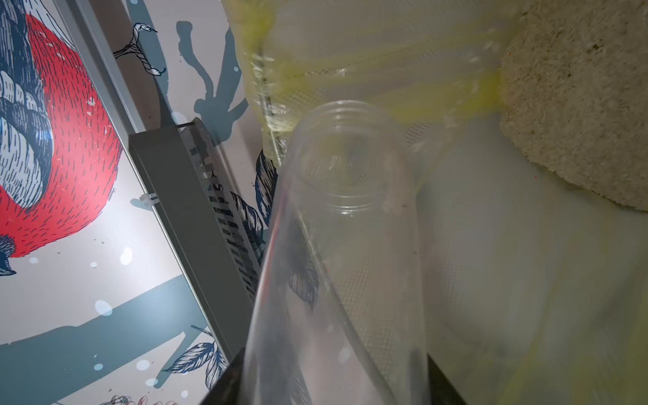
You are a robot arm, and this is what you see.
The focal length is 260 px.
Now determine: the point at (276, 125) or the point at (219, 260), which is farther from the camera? point at (219, 260)
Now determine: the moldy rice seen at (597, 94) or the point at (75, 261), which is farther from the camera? point at (75, 261)
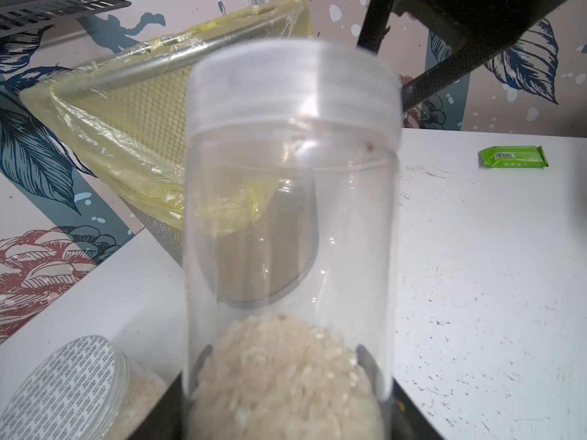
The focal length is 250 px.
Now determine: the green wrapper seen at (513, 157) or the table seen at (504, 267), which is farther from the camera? green wrapper
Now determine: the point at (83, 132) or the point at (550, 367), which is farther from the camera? point at (550, 367)
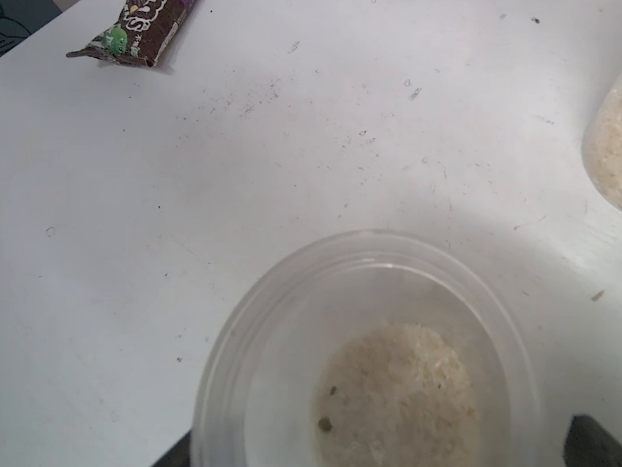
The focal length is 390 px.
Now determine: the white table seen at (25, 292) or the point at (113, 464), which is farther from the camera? white table seen at (25, 292)
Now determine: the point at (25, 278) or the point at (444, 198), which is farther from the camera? point at (25, 278)
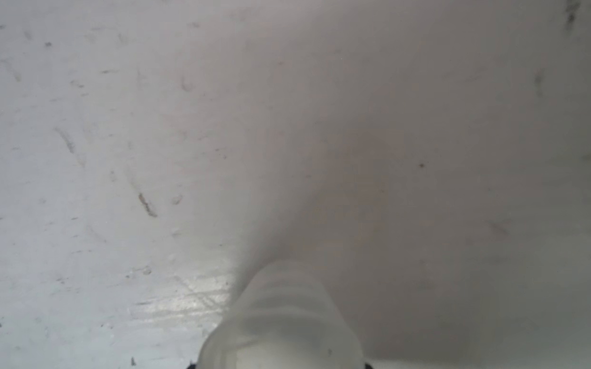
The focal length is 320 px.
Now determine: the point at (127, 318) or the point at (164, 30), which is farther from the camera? point at (127, 318)
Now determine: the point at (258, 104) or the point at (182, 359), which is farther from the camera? point at (182, 359)
